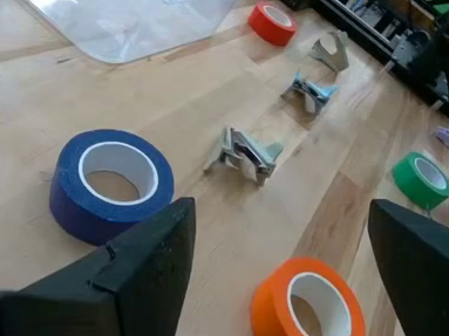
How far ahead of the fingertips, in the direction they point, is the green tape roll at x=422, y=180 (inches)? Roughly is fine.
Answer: The green tape roll at x=422, y=180 is 10 in ahead.
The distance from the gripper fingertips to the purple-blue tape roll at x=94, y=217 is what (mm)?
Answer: 114 mm in a straight line.
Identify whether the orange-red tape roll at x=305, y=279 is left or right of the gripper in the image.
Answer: The orange-red tape roll at x=305, y=279? right.
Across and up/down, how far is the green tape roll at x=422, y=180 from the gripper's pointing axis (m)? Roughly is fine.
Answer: Move the gripper 0.17 m right and 0.10 m down.
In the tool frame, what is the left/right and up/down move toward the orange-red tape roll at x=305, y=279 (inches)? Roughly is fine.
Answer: Move 1 in right and 4 in down.
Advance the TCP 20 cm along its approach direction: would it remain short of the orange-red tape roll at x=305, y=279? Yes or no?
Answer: No.
